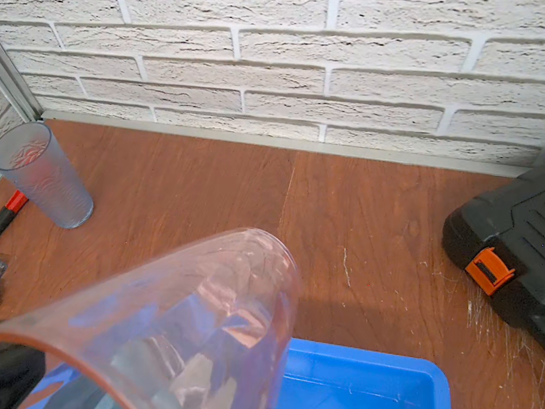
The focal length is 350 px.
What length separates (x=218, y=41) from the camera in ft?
1.75

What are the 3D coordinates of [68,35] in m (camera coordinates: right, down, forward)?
(-0.348, -0.268, 0.582)

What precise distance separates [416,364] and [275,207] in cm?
28.3

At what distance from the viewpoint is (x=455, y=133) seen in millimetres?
567

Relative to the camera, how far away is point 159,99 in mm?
639

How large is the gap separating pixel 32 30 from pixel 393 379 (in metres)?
0.73

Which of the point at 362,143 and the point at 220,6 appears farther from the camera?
the point at 362,143

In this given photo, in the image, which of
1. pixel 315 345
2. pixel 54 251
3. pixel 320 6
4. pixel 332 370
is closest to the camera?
pixel 315 345

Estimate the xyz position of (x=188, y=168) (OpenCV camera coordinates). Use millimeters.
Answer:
(-146, -55, 585)

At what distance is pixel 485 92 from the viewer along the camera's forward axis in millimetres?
513

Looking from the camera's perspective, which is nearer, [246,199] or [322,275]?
[322,275]

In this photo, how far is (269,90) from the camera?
57.9 cm

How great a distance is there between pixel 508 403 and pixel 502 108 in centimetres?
34.9

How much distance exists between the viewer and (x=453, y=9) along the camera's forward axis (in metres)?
0.45

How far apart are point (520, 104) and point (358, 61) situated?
0.712 feet

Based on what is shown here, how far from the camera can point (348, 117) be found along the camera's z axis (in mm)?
583

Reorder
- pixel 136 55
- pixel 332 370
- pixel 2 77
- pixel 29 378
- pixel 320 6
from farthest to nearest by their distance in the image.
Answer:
pixel 2 77, pixel 136 55, pixel 320 6, pixel 332 370, pixel 29 378

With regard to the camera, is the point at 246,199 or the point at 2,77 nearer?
the point at 246,199

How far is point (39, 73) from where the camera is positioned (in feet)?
2.16

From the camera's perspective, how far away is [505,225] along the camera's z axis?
408 millimetres

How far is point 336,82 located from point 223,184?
22.0 cm

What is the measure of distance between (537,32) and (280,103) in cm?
32.0

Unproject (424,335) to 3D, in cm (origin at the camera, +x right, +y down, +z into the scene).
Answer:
(17.2, 14.3, 42.1)
